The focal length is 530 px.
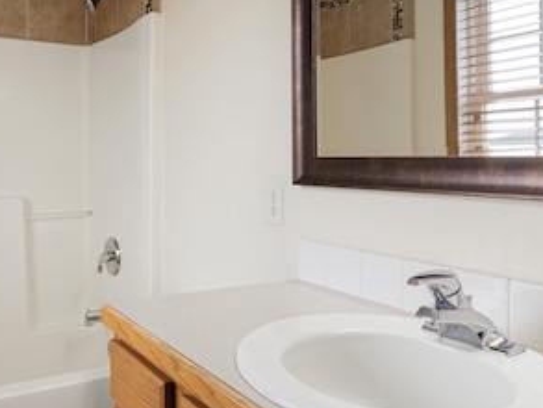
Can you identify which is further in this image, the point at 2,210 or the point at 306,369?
the point at 2,210

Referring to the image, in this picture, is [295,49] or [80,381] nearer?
[295,49]

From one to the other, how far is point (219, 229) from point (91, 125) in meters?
1.24

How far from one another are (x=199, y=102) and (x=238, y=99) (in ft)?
0.80

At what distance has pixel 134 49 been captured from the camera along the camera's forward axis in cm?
220

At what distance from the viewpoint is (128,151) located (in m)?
2.28

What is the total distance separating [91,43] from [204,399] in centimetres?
233

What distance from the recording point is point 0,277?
7.67ft

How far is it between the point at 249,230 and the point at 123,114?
102 cm

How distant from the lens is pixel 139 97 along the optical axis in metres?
2.17

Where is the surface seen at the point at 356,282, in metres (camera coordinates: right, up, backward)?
(0.18, -0.17, -1.29)

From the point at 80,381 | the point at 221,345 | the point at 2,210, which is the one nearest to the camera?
the point at 221,345

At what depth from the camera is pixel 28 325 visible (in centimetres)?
243

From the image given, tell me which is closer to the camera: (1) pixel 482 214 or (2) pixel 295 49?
(1) pixel 482 214

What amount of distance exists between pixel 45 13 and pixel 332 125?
189cm

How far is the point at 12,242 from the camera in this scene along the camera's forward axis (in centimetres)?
238

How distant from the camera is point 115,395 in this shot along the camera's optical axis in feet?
3.50

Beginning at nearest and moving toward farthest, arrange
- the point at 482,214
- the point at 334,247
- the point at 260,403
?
the point at 260,403 < the point at 482,214 < the point at 334,247

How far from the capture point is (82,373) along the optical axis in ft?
6.26

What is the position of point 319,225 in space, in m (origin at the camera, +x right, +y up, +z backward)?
(0.11, -0.05, -1.40)

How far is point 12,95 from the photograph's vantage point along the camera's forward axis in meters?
2.41

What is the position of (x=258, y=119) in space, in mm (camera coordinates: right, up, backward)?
(-49, 250, -1584)

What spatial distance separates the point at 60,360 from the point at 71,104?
1.28m
